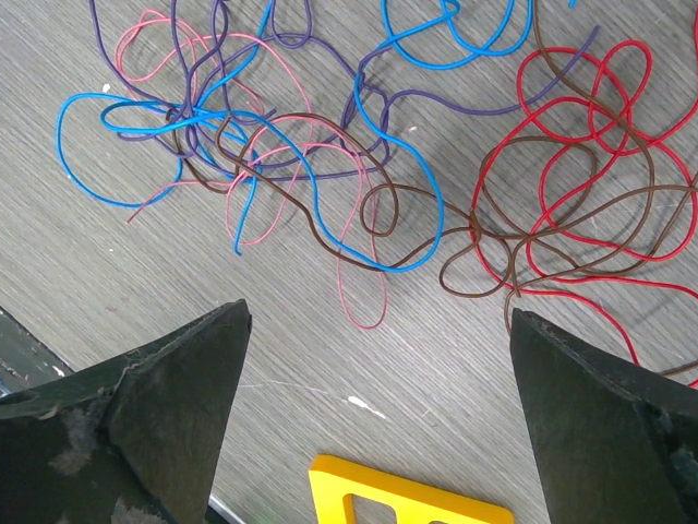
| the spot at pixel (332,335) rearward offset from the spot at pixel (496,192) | 55 mm |
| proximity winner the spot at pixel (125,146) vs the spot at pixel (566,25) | the spot at pixel (566,25) |
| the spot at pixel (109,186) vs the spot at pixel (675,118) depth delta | 102 mm |
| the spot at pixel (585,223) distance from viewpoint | 216 mm |
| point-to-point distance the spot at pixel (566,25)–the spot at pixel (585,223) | 88 mm |
